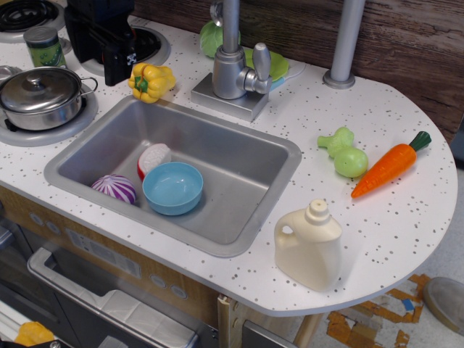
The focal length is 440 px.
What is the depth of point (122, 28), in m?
0.412
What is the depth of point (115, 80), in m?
0.446
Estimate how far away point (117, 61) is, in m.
0.424
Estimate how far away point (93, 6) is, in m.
0.400
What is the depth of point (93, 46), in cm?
47.8
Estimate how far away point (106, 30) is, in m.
0.410
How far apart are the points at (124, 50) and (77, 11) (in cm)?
6.9
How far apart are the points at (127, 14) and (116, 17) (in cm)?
1.1
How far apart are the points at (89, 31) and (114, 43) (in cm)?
4.1
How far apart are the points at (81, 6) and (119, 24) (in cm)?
3.9
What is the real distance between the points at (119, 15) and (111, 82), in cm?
6.7
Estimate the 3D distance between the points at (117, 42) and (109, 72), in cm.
3.5
